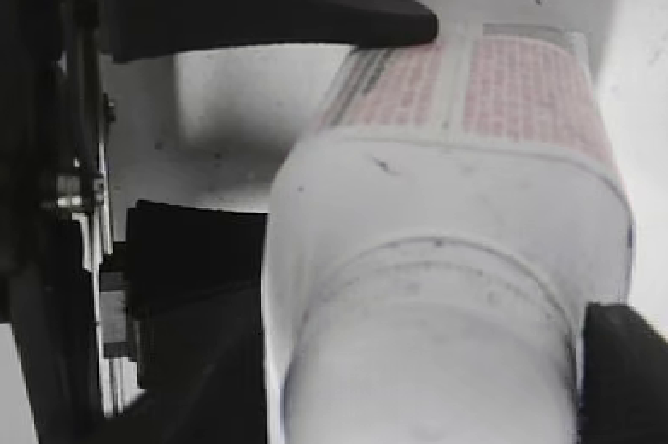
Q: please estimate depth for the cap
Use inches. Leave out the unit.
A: 4.1
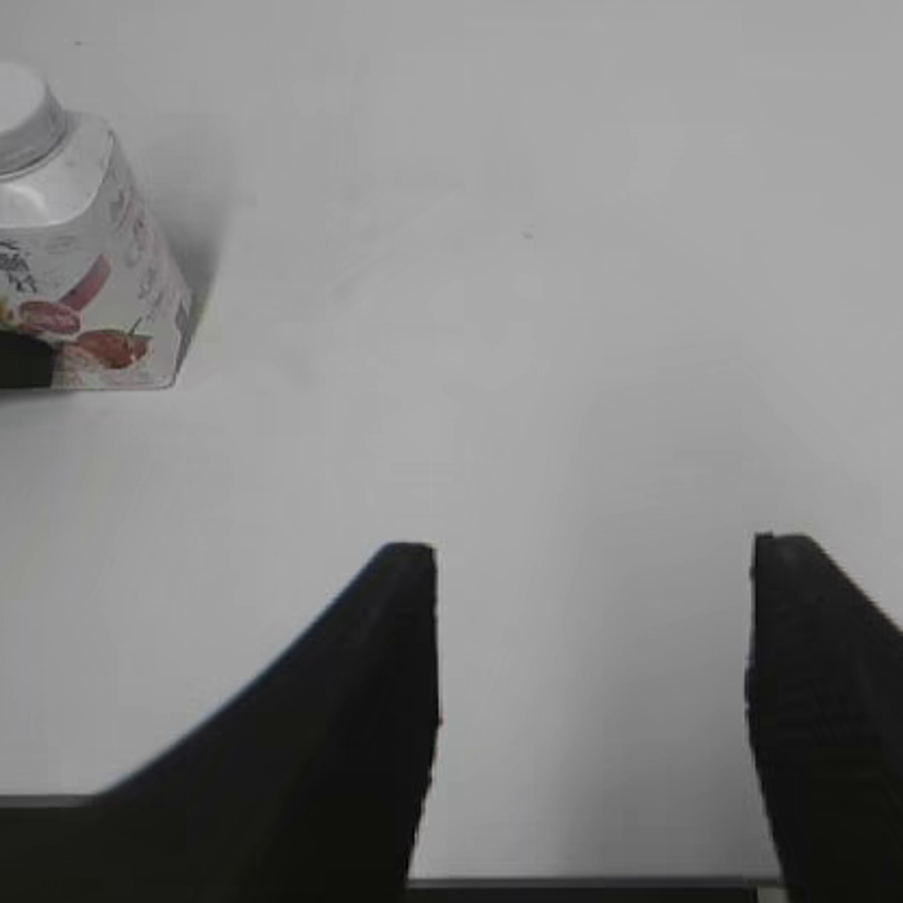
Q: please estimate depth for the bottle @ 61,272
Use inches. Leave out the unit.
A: 14.1
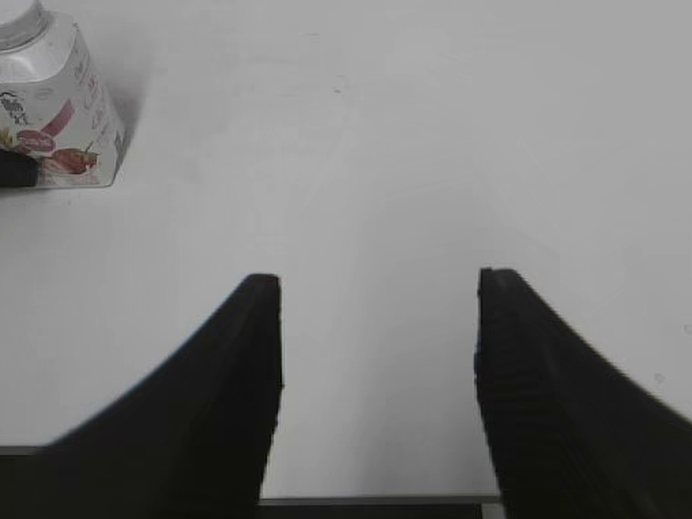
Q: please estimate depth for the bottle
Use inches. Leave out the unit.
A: 13.8
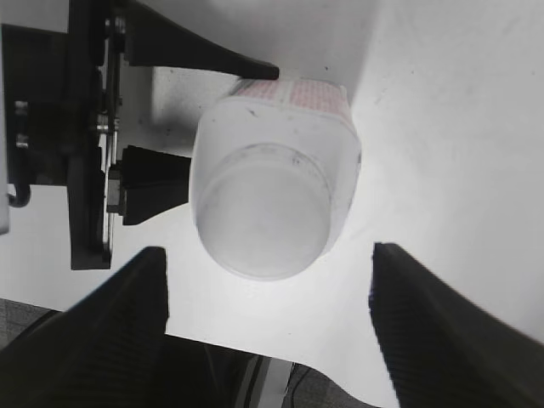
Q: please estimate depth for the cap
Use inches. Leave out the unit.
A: 4.6
